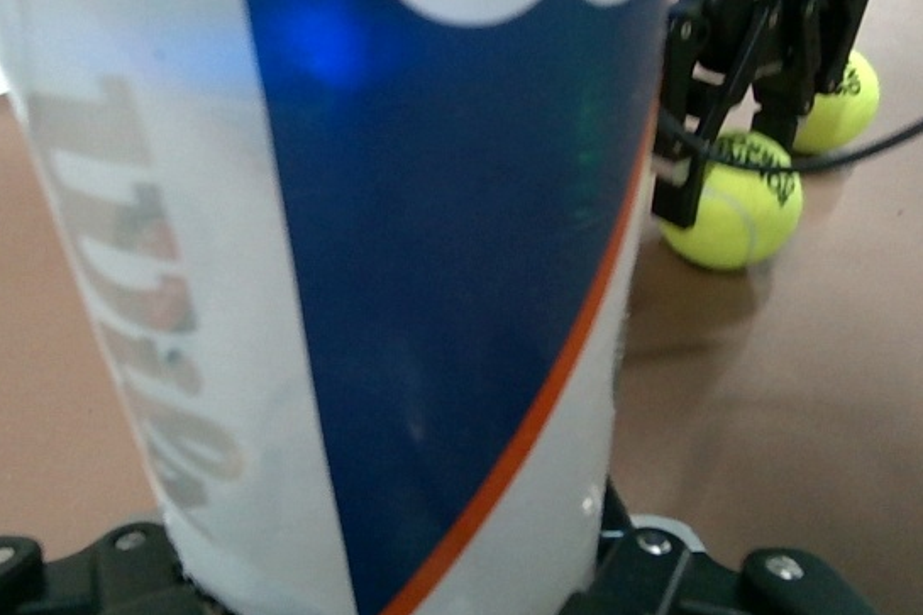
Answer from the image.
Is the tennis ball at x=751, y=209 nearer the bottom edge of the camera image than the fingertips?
no
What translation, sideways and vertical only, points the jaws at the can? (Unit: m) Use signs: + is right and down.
+0.000, -0.086
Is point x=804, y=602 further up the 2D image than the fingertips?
no
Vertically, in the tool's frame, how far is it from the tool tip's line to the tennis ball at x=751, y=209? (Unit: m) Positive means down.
-0.068
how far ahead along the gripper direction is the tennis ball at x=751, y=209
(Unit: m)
0.144
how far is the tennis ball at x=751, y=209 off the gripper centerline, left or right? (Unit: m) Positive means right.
+0.144
